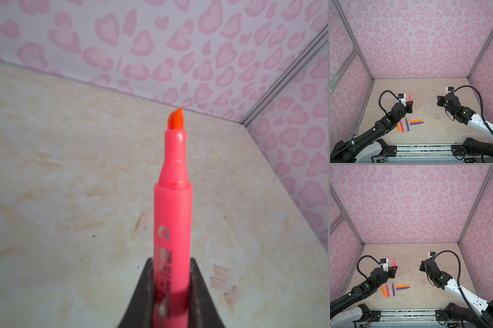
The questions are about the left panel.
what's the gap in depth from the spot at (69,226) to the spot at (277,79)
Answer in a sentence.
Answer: The spot at (277,79) sits 0.43 metres further back.
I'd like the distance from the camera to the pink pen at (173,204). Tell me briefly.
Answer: About 0.07 metres.
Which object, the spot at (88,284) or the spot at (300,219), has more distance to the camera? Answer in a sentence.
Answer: The spot at (300,219) is deeper.
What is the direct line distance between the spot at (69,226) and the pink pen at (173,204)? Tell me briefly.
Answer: About 0.26 metres apart.
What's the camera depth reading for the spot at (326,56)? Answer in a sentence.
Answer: The camera is 0.60 metres from the spot at (326,56).
